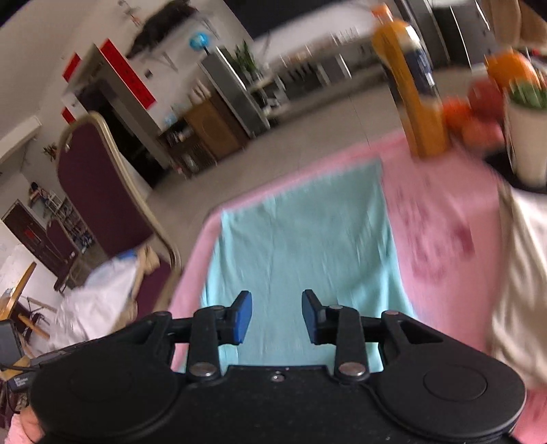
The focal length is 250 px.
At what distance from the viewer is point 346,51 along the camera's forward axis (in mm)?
1795

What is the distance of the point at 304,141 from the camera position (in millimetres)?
1759

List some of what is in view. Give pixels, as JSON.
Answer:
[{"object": "white cup", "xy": [527, 137]}]

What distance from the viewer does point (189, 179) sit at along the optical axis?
106.49 inches

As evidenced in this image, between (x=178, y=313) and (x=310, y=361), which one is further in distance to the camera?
(x=178, y=313)

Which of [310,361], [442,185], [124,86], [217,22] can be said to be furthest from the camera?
[124,86]

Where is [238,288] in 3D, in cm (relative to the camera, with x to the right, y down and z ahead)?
(-7.4, 10.0, 46.0)

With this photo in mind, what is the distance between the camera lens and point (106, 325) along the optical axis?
1.349 ft

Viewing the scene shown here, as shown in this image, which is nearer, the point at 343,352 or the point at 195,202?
the point at 343,352

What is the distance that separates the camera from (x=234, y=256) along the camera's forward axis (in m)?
0.540

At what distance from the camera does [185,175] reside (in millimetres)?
2660

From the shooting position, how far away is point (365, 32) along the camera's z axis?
159.7cm

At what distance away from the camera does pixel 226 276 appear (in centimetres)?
50.2

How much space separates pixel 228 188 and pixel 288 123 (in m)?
0.916

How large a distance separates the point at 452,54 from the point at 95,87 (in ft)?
13.954

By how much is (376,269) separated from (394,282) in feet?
0.112

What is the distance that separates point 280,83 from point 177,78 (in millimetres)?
1120

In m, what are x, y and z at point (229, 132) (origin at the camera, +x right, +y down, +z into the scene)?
(-0.466, -0.970, 2.234)
